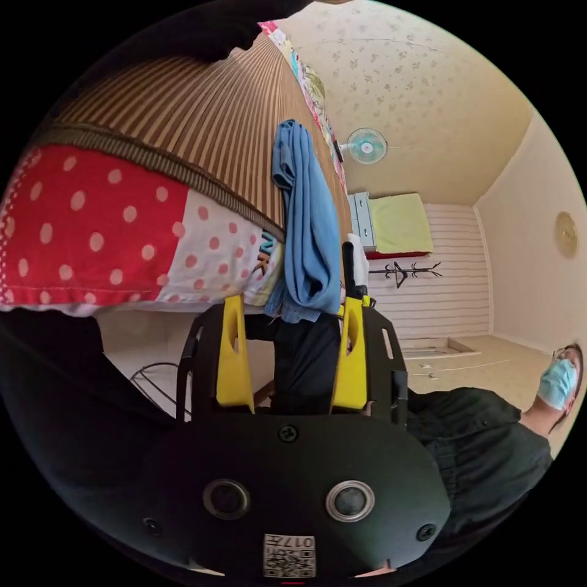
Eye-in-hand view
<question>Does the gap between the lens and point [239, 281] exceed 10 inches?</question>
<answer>No.</answer>
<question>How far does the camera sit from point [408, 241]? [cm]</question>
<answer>251.7</answer>
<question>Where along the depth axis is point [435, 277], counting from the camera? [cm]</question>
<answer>261.6</answer>
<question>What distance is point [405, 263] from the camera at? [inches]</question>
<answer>110.4</answer>
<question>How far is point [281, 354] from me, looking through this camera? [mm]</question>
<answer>637</answer>
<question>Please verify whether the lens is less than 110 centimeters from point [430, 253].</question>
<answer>No.</answer>
